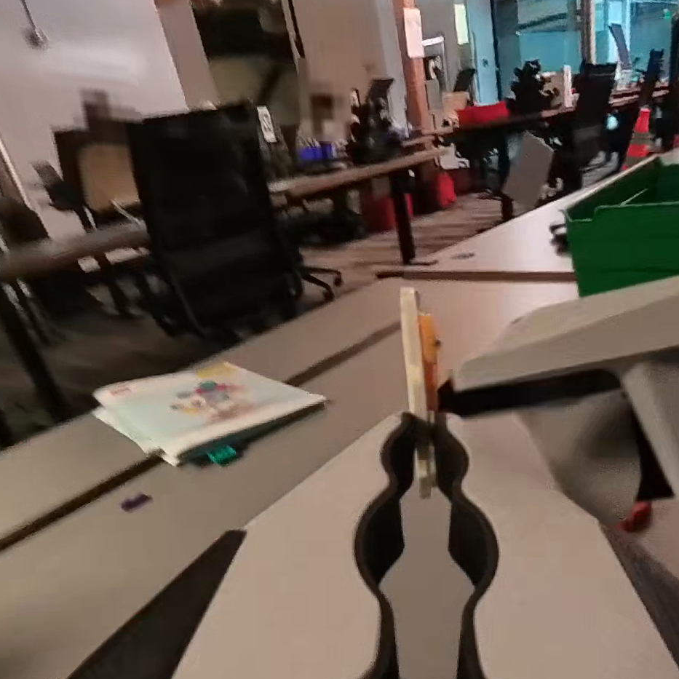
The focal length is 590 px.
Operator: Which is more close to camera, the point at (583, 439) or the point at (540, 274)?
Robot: point at (583, 439)
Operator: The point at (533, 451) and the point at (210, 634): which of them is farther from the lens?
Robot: point at (533, 451)
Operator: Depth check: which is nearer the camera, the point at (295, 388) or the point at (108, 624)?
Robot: point at (108, 624)
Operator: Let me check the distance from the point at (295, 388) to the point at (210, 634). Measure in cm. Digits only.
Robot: 44.8
